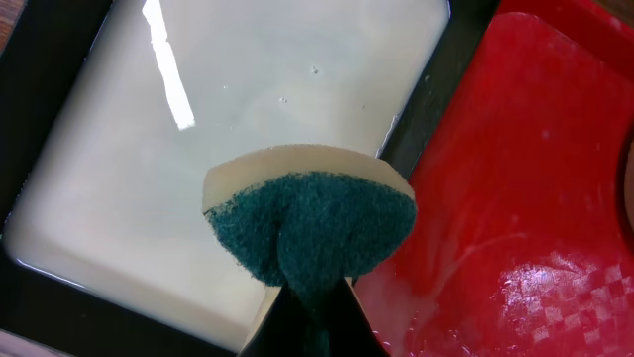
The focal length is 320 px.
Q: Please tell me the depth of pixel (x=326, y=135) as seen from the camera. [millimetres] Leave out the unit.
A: 192
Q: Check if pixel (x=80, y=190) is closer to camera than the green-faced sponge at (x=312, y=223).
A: no
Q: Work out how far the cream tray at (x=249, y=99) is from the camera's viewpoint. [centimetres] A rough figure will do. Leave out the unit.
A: 19
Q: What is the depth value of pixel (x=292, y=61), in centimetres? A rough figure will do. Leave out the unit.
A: 19
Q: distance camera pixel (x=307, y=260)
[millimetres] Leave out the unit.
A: 81
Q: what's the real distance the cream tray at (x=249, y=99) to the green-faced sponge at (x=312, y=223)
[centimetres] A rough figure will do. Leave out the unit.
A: 13
